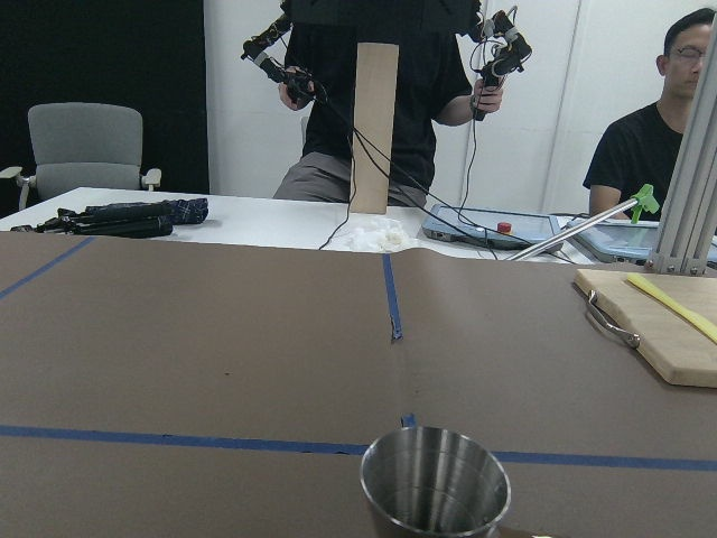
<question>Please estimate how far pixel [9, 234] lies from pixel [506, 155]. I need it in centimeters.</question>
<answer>Roughly 225.8 cm in a straight line.</answer>
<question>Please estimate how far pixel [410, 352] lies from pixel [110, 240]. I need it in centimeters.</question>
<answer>Roughly 46.5 cm in a straight line.</answer>
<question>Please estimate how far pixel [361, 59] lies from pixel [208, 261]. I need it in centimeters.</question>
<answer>Roughly 74.1 cm in a straight line.</answer>
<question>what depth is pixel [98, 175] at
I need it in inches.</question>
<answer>Roughly 86.7 in.</answer>
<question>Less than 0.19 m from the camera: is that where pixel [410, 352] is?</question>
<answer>No</answer>
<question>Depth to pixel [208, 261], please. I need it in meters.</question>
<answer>It's roughly 0.651 m from the lens.</answer>
